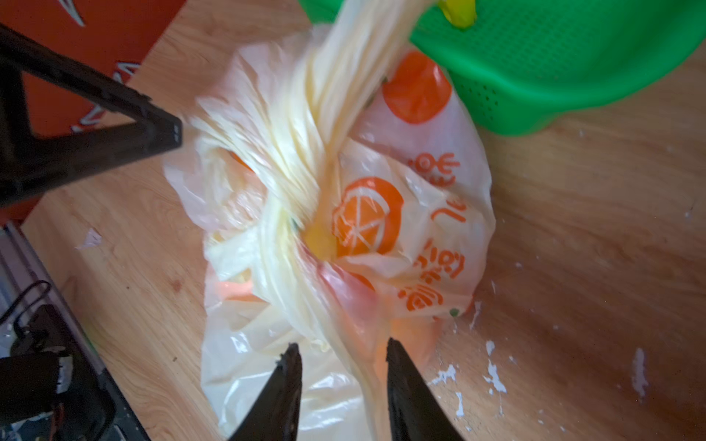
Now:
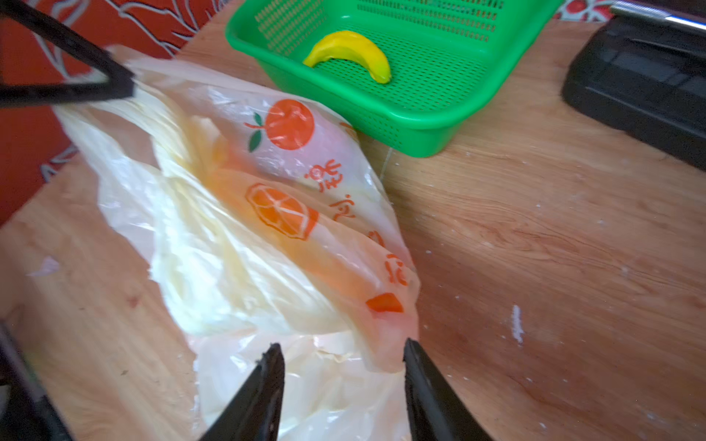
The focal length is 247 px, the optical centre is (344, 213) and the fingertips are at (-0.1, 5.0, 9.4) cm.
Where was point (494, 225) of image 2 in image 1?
[616, 237]
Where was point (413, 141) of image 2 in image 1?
[509, 116]
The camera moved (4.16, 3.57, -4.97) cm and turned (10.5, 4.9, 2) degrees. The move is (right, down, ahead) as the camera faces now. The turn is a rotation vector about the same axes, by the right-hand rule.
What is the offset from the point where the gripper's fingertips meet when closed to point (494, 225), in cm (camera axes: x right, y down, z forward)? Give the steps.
Match in image 1: (616, 237)
Lens distortion: small
With the camera's turn undone = (616, 237) rotated by (-10.5, -4.9, -2) degrees = (582, 271)
Parallax in x = 582 - 494 = 88 px
Pixels from centre = 582 - 344 = 238 px
Depth = (focal length * move right - pixels from centre * move ahead) / parallax = (247 * 4.16 - 238 * (-4.97)) / 88 = (1027.52 - (-1182.86)) / 88 = 2210.38 / 88 = 25.1 cm
Right of the camera = (x - centre x) * depth / focal length = (494 - 344) * 25.1 / 247 = 15.2 cm
Down from the camera = (y - centre y) * depth / focal length = (225 - 213) * 25.1 / 247 = 1.2 cm
From the fingertips = (right, down, depth) - fingertips = (15.2, 1.2, 25.1) - (-0.1, 5.0, 9.4) = (15.3, -3.8, 15.7) cm
Between the fingers? no
